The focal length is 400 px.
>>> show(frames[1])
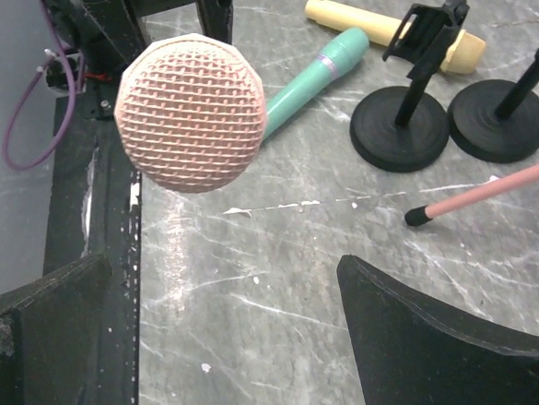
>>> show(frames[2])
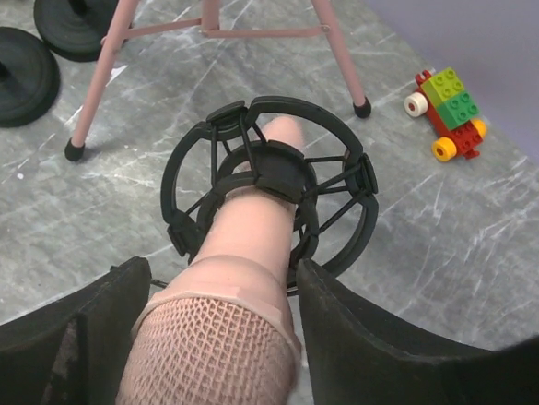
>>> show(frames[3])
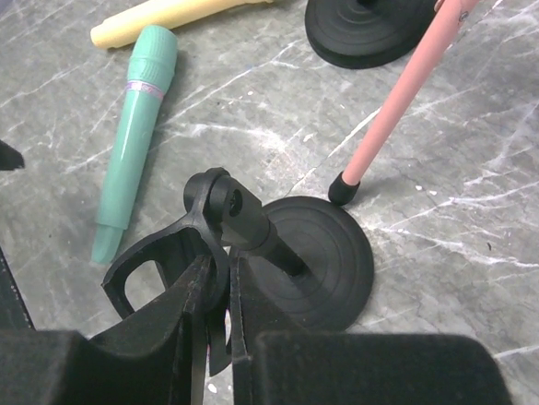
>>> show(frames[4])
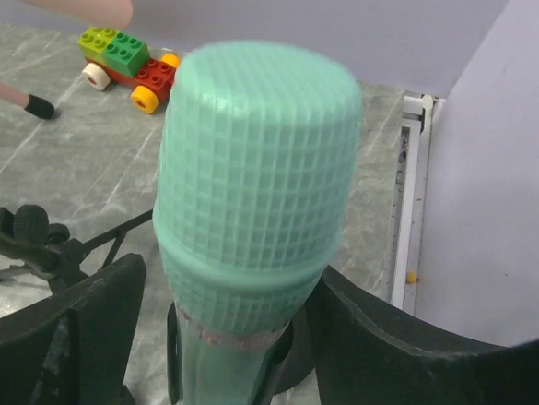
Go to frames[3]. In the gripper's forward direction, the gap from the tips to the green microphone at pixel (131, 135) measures 22.1 cm.
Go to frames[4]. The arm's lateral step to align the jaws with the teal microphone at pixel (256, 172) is 0.9 cm right.
